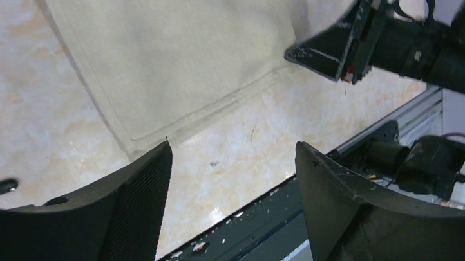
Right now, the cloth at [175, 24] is 19 cm from the gripper tips.
